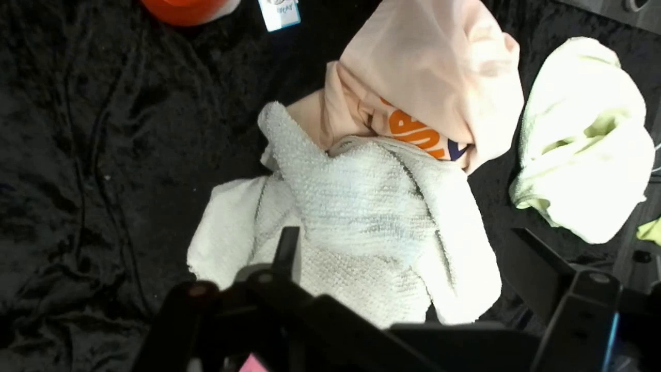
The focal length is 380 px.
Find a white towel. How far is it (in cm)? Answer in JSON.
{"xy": [586, 150], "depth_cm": 45.0}
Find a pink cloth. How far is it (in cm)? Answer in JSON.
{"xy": [423, 70], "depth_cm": 32.8}
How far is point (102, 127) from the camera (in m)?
0.315
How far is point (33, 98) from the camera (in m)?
0.296
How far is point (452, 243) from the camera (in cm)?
34.5
